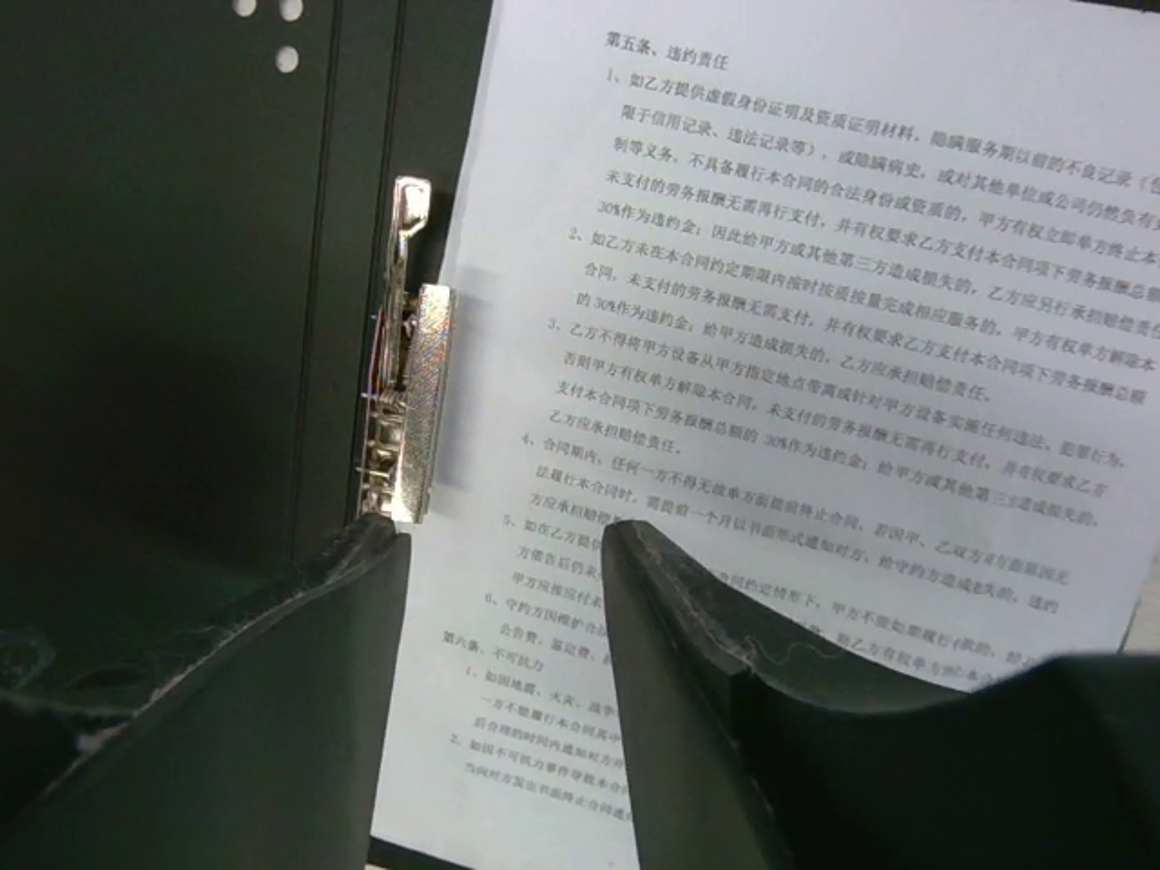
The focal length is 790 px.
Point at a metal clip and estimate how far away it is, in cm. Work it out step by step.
Location: (412, 334)
Edge pixels: (374, 345), (447, 355)
Size in the image = √((447 − 374)² + (355 − 345)²) = 74 px
Real size ≈ 2.3 cm
Depth = focal length × real size / size in the image = 790 × 2.3 / 74 = 24.6 cm
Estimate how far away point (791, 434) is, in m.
0.227
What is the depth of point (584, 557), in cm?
24.5
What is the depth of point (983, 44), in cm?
20.2
